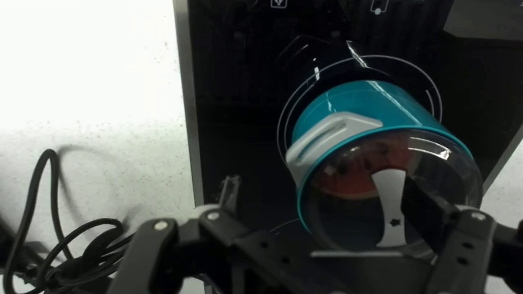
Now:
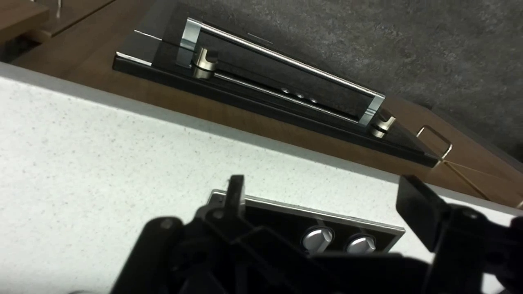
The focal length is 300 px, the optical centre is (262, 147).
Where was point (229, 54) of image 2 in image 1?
out of view
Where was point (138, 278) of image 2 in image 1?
on the gripper
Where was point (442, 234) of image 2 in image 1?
on the gripper
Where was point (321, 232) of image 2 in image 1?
out of view
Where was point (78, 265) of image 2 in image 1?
[36, 94]
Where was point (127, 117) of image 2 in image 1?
out of view
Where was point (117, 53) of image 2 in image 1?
out of view
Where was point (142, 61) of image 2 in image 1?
out of view
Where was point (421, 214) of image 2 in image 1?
on the gripper
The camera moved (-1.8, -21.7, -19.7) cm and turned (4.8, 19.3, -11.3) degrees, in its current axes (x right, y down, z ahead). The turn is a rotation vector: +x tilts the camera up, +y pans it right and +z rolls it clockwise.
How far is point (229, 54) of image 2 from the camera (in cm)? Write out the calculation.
In image 1: out of view, so can't triangulate
Depth by eye ≈ 55.7 cm
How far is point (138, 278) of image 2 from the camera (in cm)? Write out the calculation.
In image 1: it moves with the camera, so can't triangulate
Depth by eye ≈ 8.4 cm
